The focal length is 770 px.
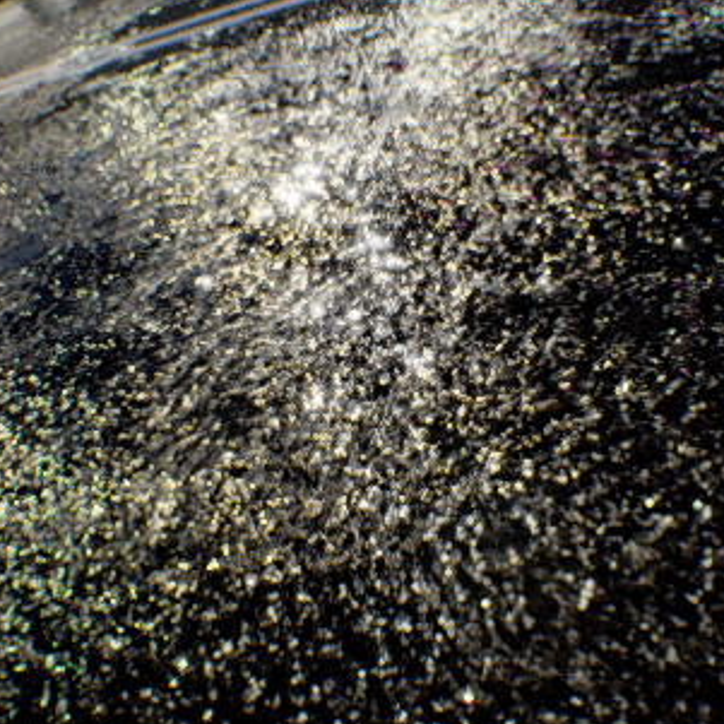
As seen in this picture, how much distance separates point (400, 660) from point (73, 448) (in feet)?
2.51

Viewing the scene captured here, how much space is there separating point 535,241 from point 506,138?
399 mm

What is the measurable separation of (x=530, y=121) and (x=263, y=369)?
2.42ft

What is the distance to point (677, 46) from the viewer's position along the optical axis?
1470 mm

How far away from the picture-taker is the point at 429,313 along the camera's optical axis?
1.15 metres

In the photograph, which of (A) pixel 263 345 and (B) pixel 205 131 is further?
(B) pixel 205 131

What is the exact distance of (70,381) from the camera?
4.88 feet

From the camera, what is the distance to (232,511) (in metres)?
1.01

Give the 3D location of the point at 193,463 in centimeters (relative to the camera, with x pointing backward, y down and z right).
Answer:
(-112, 14, -24)

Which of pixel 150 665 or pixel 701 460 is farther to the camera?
pixel 150 665

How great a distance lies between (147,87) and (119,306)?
1973mm

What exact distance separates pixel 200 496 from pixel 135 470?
0.17m

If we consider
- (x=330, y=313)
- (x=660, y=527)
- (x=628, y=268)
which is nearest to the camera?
(x=660, y=527)

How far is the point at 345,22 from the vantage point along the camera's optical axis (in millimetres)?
2713

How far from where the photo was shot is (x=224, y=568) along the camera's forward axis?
0.94m

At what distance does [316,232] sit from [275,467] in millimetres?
631

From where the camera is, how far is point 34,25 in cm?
825

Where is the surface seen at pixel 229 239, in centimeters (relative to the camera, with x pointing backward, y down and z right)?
(-168, -27, -29)

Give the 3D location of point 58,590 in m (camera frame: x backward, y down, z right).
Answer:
(-1.04, 0.30, -0.40)

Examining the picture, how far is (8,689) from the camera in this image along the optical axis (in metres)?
0.94

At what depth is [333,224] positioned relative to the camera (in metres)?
1.52

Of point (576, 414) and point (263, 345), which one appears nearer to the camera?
point (576, 414)

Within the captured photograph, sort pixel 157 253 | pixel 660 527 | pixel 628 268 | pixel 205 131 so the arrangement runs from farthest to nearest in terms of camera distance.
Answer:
pixel 205 131 → pixel 157 253 → pixel 628 268 → pixel 660 527
